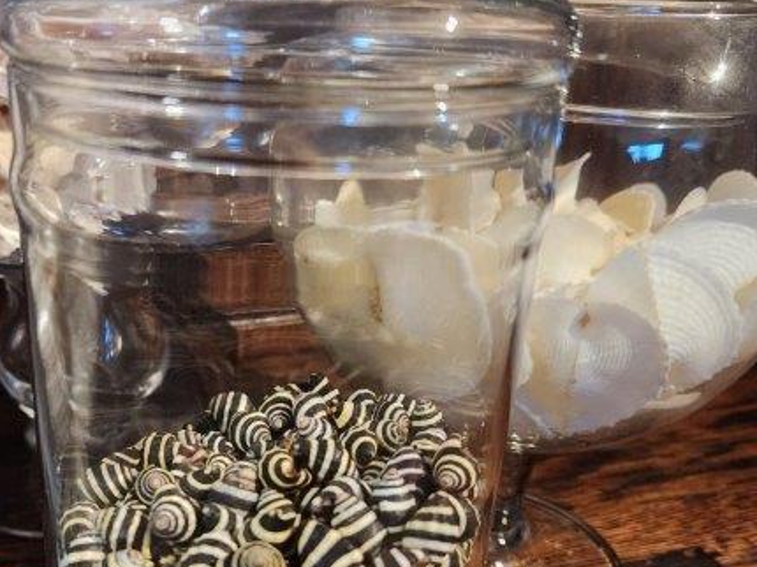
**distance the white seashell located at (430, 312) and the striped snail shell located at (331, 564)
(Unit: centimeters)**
8.8

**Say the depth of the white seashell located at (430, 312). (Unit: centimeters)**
40.5

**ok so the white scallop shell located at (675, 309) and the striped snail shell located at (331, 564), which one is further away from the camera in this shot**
white scallop shell

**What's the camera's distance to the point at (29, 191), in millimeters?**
373

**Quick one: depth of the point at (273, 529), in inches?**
13.6

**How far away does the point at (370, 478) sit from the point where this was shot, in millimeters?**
362

